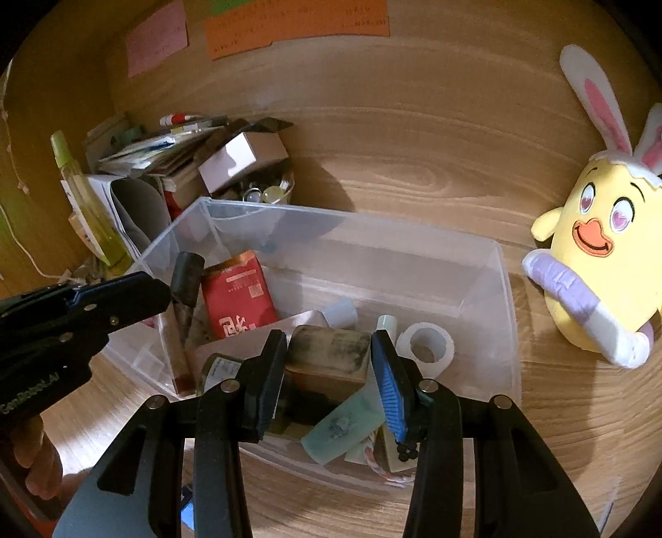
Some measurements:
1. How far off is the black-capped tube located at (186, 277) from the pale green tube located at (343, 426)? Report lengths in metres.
Roughly 0.161 m
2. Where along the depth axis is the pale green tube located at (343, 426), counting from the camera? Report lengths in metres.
Roughly 0.119 m
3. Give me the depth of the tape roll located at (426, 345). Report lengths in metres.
Roughly 0.166 m
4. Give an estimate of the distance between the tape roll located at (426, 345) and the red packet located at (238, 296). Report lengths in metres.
Roughly 0.149 m
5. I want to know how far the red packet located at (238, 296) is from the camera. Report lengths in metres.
Roughly 0.198 m
